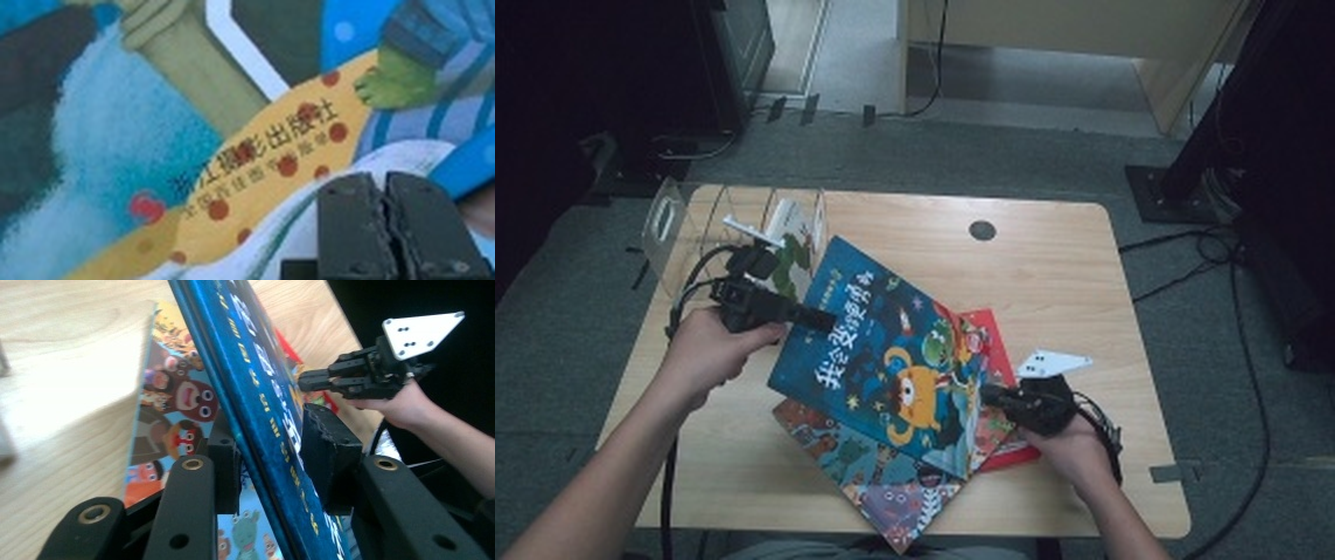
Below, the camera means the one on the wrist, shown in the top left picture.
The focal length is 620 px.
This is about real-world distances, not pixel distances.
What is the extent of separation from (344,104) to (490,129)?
0.088 feet

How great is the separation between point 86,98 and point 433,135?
0.06 m

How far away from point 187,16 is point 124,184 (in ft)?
0.12

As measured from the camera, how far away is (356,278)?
0.236 feet

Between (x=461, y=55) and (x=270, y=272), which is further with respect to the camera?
(x=461, y=55)

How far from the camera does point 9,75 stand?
0.11 m

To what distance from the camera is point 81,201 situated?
0.13m

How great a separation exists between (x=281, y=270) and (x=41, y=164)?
0.05 meters

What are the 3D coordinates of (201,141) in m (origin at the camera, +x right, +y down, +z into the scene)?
(-0.008, 0.000, 0.118)

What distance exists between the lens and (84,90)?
0.11 m

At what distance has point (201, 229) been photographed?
11.6 cm

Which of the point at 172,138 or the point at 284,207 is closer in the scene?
the point at 284,207

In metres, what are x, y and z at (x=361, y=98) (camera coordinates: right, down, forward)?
(0.021, -0.008, 0.114)

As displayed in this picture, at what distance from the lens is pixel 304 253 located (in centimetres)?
9.8

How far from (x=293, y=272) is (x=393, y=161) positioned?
2.8cm

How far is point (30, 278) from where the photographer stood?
0.12 metres

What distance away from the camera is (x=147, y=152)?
127 mm

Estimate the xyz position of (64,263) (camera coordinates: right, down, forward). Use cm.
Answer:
(-3.5, 2.4, 12.5)

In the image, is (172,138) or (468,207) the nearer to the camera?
(468,207)

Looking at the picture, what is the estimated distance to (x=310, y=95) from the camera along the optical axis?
0.11 metres
